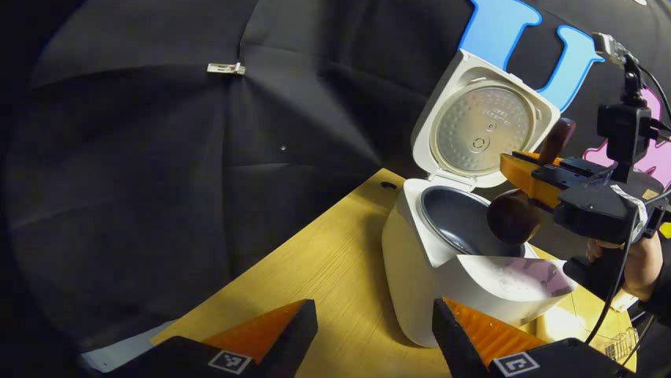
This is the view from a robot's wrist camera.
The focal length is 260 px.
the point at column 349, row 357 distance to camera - 9.9 in
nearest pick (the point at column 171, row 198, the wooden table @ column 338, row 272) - The wooden table @ column 338, row 272
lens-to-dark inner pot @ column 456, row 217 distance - 17.6 in
